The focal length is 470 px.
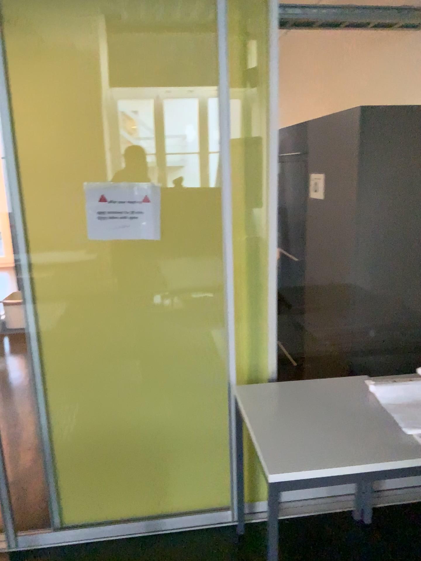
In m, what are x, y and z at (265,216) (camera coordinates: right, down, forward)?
(0.23, -0.24, 1.97)

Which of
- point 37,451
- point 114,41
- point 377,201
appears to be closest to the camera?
point 114,41

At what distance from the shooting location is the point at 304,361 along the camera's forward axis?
9.65ft

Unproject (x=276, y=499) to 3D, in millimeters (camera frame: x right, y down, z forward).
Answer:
(253, 855, 1778)

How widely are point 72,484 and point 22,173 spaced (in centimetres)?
139

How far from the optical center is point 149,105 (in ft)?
5.93

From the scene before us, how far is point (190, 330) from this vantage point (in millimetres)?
2041

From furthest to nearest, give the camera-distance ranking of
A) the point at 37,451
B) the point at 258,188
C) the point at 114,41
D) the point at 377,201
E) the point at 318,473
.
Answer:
1. the point at 37,451
2. the point at 377,201
3. the point at 258,188
4. the point at 114,41
5. the point at 318,473

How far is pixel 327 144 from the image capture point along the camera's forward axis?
2.47 meters

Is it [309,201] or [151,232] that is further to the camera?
[309,201]

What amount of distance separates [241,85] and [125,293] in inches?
37.9

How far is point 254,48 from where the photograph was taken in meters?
1.82

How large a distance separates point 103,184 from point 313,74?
3.09 metres

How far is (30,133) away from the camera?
178 cm

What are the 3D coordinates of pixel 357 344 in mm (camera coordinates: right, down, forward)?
(748, 353, 2371)

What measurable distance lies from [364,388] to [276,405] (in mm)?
379

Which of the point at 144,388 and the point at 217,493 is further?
the point at 217,493

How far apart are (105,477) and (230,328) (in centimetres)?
91

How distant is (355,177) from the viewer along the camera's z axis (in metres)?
2.18

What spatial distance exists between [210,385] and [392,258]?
1.07 m

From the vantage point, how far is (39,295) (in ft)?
6.29

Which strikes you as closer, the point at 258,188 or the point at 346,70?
the point at 258,188

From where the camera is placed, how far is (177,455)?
7.13 feet
